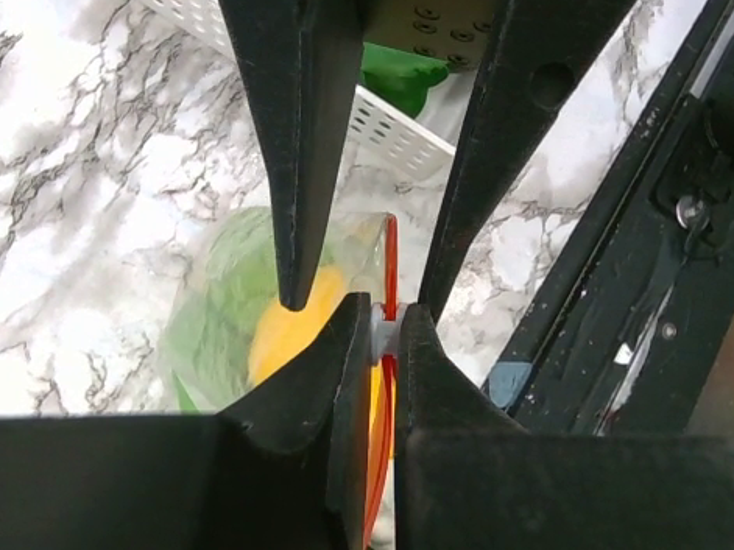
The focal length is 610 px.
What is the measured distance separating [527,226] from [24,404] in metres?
0.341

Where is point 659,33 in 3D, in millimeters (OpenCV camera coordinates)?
(250, -206, 493)

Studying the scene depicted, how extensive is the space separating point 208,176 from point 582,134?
0.282 meters

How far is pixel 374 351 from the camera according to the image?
4.24 inches

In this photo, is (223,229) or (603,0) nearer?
(603,0)

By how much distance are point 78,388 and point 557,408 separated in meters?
0.310

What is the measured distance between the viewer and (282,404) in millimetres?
84

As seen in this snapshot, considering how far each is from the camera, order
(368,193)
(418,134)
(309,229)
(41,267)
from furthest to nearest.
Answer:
(368,193) > (41,267) > (418,134) > (309,229)

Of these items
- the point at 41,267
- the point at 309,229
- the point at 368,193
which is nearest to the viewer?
the point at 309,229

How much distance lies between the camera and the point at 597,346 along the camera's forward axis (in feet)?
1.451

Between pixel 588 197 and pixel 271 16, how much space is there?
0.394 metres

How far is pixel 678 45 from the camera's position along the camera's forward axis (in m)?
0.495

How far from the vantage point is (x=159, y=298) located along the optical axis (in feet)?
1.261

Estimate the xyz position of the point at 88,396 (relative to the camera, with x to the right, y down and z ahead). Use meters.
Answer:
(-0.162, 0.070, 0.370)

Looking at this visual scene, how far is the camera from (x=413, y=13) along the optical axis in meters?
0.148

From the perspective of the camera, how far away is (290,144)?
13.1 cm

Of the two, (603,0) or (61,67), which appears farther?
(61,67)

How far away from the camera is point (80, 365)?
0.371 m

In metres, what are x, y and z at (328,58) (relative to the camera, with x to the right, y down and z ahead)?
(-0.008, -0.047, 0.130)

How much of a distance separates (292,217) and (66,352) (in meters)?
0.283

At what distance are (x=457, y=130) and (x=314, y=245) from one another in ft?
1.005

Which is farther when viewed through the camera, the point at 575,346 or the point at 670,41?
the point at 670,41

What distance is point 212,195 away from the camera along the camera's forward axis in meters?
0.399
